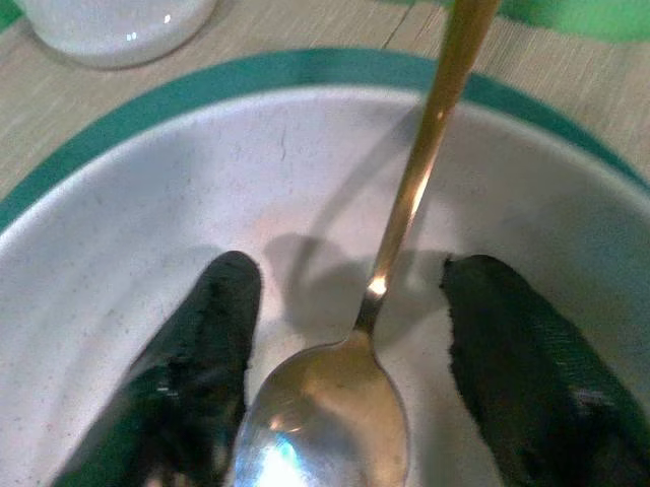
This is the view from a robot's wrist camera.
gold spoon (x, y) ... column 378, row 305
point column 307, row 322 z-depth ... 120 millimetres
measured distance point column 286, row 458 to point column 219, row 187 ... 65 millimetres
